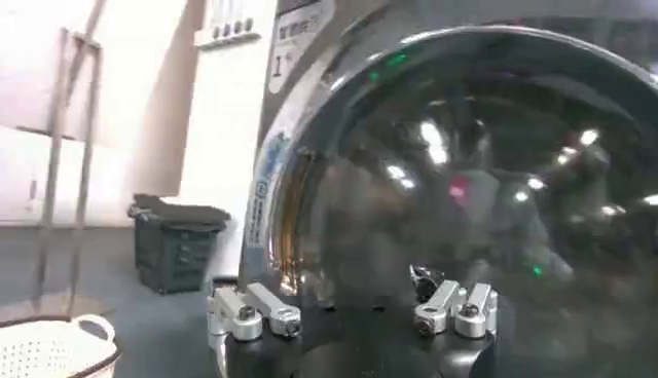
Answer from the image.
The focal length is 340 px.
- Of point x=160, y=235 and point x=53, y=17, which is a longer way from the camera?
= point x=160, y=235
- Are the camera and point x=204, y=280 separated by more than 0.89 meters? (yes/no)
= Yes.
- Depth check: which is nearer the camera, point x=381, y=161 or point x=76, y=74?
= point x=381, y=161
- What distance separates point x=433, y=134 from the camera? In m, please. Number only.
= 0.416
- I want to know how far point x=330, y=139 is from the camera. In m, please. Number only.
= 0.463
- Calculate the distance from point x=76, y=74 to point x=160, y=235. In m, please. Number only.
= 0.700
